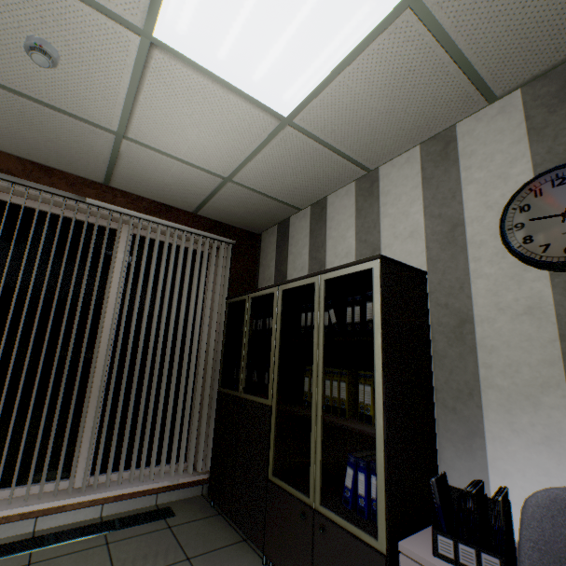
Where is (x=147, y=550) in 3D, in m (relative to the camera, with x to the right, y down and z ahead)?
(-1.08, 2.13, 2.32)

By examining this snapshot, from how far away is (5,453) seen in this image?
7.75ft

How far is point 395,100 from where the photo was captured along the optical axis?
2.05m

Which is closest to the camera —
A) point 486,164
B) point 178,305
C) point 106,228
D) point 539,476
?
point 539,476

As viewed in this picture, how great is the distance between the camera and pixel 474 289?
1938mm

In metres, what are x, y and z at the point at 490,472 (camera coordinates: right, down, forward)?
(1.17, 1.06, 1.69)

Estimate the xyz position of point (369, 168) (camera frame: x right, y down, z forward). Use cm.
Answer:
(79, -105, 278)

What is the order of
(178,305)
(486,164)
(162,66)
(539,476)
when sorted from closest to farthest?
(539,476) < (162,66) < (486,164) < (178,305)

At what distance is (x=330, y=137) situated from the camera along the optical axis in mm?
2418

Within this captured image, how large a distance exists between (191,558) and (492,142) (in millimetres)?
3726

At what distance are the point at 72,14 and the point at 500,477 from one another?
343cm

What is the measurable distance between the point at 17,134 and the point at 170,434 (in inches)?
130

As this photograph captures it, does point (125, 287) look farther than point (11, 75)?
Yes

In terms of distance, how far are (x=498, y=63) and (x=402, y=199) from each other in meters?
0.96

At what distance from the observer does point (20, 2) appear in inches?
61.3

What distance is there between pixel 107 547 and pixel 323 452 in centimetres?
188

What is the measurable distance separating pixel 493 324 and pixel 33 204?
13.5ft

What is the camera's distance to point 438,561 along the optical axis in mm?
1343

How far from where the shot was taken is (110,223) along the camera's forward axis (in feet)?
10.2

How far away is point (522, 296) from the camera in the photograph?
1728 mm

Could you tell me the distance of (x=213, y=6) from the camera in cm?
155

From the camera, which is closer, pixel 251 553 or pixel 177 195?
pixel 251 553

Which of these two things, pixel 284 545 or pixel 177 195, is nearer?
pixel 284 545
